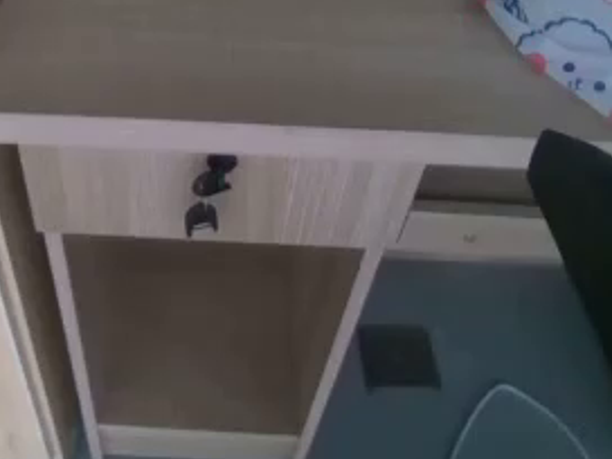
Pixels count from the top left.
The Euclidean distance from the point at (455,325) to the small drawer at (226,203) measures 782 mm.
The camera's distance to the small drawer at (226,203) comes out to 566 mm.
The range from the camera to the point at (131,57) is 516 mm.
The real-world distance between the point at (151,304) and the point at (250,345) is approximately 158 mm.
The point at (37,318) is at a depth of 727 mm.
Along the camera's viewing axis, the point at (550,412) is 1207 mm out.
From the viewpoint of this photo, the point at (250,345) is 1077 mm away.
